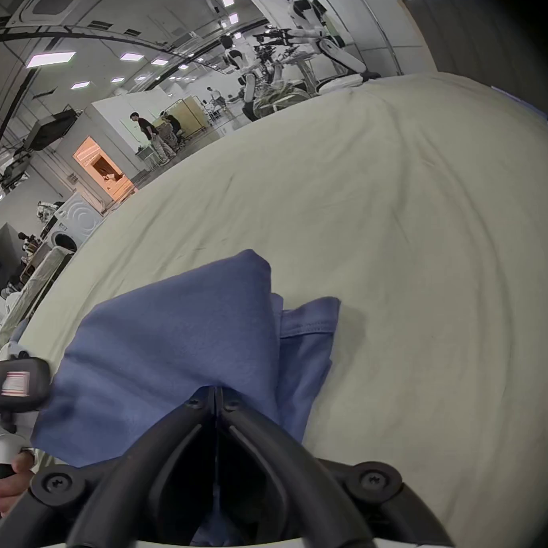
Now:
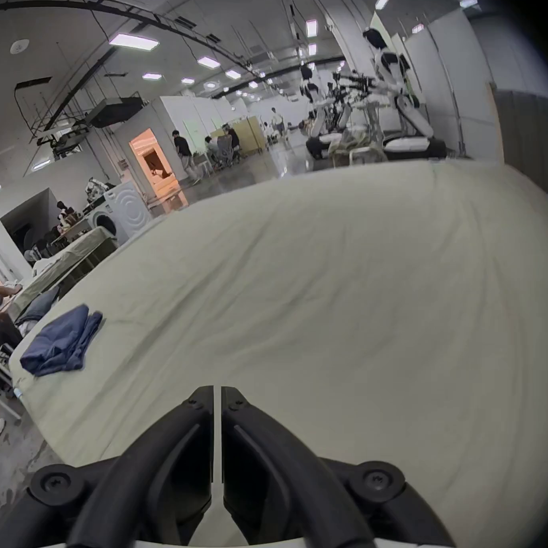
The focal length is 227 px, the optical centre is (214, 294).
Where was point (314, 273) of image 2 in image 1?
[188, 231]
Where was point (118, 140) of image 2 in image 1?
[62, 157]
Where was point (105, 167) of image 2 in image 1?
[56, 186]
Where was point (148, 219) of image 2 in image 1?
[101, 222]
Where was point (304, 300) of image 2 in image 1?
[170, 264]
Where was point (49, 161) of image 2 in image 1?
[1, 196]
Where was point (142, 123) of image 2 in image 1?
[80, 133]
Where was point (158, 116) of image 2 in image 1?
[94, 122]
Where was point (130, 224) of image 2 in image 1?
[87, 235]
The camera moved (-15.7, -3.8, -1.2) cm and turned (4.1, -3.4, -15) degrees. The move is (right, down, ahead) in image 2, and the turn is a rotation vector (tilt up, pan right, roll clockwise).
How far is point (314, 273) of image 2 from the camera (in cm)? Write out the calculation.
Same point in image 1: (188, 231)
Lens distortion: too large to triangulate
Depth by eye ≈ 33.8 cm
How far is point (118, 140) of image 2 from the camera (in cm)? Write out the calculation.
Same point in image 1: (62, 157)
Lens distortion: too large to triangulate
Depth by eye ≈ 658.2 cm
